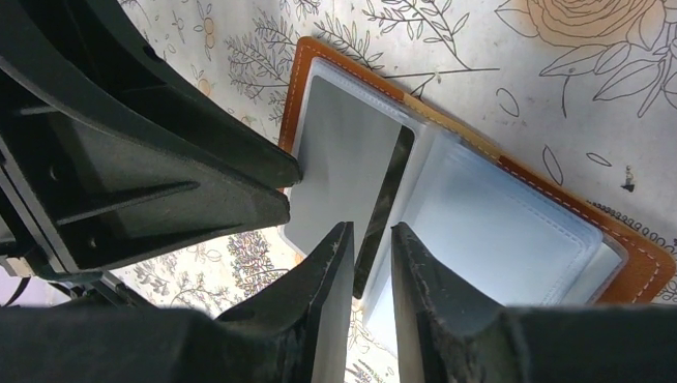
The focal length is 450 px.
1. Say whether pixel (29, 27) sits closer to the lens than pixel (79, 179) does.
yep
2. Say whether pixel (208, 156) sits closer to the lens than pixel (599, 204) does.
nope
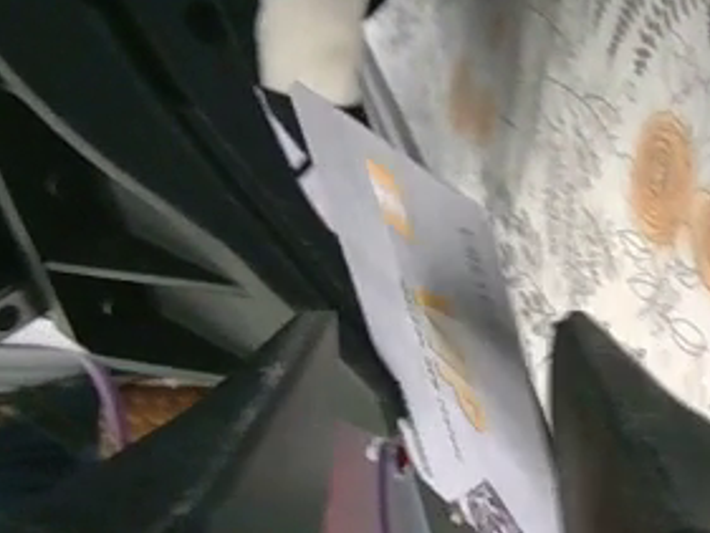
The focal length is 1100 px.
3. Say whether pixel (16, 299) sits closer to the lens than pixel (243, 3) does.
yep
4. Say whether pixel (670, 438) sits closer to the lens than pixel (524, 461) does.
yep
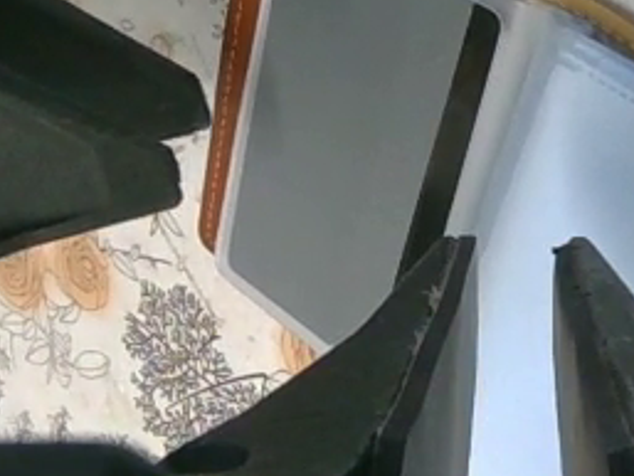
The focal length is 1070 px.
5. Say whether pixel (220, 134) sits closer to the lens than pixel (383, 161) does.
nope
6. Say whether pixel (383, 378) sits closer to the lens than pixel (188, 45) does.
yep
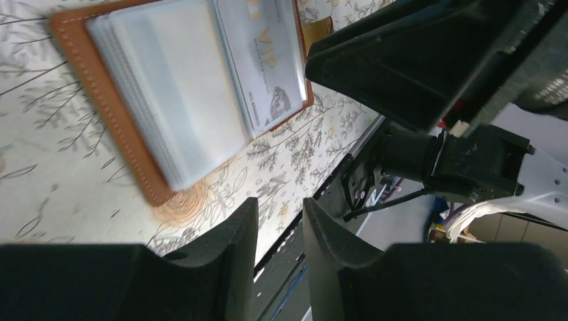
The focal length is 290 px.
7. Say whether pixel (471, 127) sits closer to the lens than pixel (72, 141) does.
nope
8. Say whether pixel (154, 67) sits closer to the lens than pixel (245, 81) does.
yep
